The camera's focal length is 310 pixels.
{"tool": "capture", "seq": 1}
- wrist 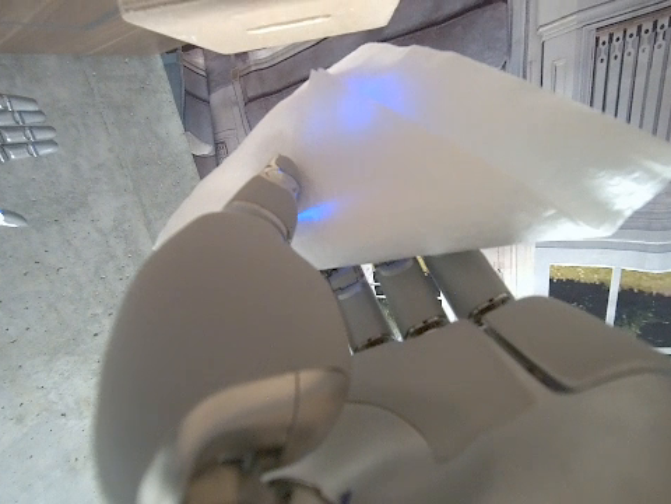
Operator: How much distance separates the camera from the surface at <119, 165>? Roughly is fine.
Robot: approximately 30 inches
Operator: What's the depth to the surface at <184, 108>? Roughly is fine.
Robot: approximately 33 inches
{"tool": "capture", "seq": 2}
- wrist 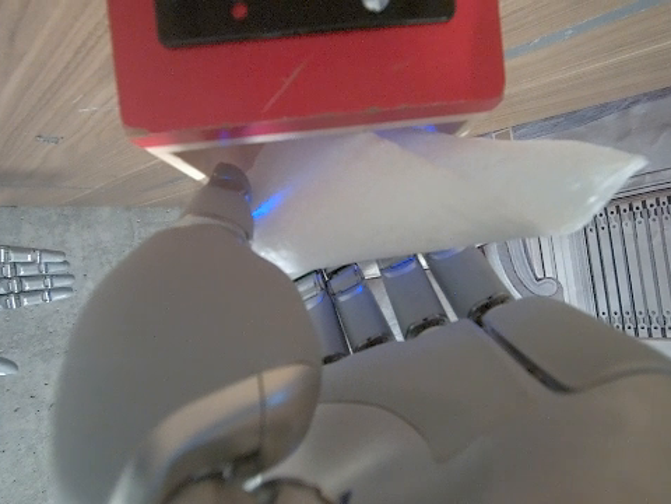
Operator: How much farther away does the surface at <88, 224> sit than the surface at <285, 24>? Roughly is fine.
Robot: approximately 25 inches
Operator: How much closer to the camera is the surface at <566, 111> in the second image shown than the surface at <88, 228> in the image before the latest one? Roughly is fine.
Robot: 11 inches
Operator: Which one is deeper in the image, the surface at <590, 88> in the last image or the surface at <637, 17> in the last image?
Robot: the surface at <590, 88> in the last image
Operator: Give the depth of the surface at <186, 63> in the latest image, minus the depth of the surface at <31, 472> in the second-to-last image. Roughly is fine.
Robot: -23 inches
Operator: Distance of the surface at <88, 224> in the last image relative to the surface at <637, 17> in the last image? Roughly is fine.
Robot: approximately 37 inches
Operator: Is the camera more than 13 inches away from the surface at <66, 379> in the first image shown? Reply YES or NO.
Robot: YES
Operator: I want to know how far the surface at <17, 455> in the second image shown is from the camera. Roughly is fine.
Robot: approximately 24 inches
